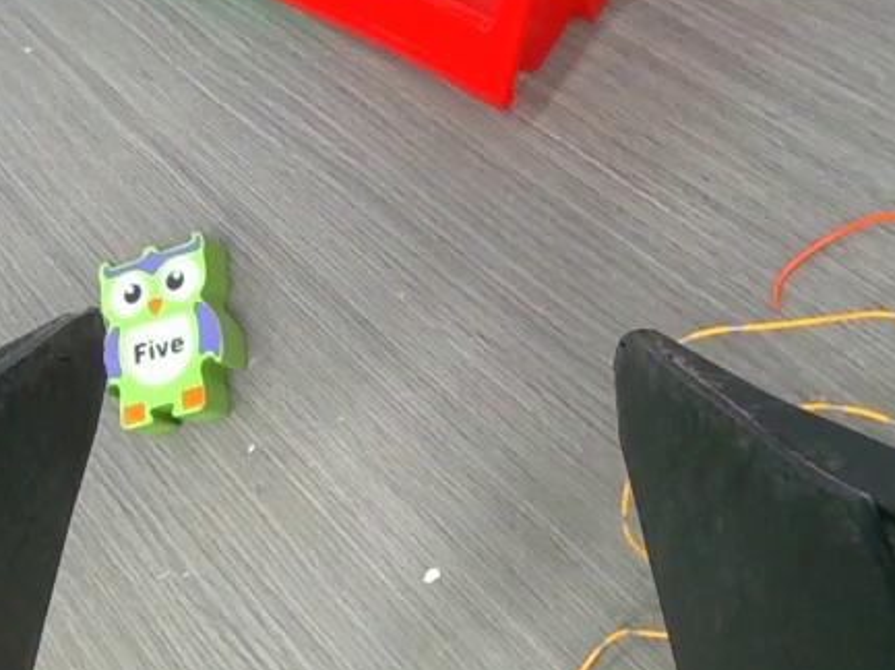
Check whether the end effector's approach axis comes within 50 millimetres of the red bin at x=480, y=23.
nope
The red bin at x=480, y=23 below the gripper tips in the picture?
nope
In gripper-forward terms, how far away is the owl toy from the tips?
roughly 98 millimetres
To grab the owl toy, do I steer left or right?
left
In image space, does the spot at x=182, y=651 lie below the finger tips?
yep
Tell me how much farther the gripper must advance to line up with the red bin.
roughly 164 millimetres
